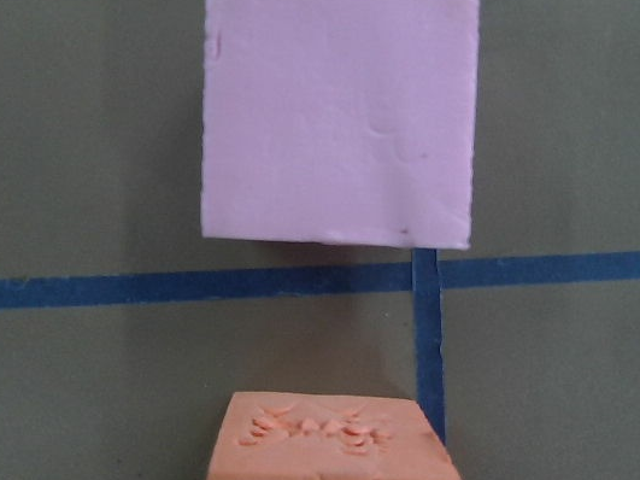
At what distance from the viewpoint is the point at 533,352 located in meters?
0.192

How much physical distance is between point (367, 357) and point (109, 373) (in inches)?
3.34

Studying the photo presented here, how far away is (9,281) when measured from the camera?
0.182 meters

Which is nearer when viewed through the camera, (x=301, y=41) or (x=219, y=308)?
(x=301, y=41)

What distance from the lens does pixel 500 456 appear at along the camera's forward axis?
0.634ft

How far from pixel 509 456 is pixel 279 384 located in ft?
0.274

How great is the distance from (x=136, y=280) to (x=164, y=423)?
0.048 m

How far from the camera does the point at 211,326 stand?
186mm

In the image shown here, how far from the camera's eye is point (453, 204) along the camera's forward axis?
0.128m

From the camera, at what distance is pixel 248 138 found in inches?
4.94

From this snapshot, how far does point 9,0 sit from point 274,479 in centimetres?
16.4

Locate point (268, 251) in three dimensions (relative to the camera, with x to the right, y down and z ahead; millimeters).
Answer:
(-17, 4, 185)

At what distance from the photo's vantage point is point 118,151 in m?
0.181

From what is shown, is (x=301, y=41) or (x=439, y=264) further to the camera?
(x=439, y=264)

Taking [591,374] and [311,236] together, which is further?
[591,374]

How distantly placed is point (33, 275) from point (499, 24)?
17.4 centimetres

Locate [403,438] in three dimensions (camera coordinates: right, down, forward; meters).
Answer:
(0.023, 0.055, 0.155)

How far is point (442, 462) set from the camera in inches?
5.57

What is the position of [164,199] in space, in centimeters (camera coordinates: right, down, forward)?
(-5.1, -1.3, 18.3)

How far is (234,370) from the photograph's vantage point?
187 mm

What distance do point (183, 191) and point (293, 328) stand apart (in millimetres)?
58
